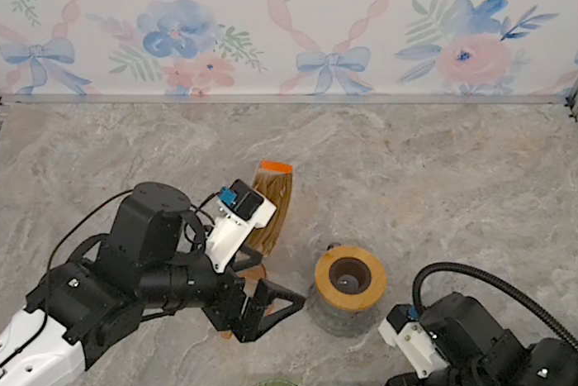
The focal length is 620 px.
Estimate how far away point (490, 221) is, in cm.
106.5
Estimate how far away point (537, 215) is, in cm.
108.0
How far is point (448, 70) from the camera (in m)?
1.24
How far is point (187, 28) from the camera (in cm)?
116.0
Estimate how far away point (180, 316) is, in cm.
94.1
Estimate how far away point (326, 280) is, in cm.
86.8
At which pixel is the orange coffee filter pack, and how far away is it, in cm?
(273, 181), 101.0 cm
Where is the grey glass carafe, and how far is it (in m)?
(338, 321), 0.897 m
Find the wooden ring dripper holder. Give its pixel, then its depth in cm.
(365, 298), 85.2 cm
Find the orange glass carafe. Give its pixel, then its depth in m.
(253, 279), 0.639 m
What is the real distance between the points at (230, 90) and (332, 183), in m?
0.31
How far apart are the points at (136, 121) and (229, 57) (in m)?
0.22
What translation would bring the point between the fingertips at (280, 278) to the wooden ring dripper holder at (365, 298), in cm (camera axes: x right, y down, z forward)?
12.4, 5.2, 13.2
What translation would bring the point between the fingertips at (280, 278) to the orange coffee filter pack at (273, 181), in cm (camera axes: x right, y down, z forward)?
0.4, -10.6, 29.0
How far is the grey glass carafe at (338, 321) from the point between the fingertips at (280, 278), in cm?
22.1
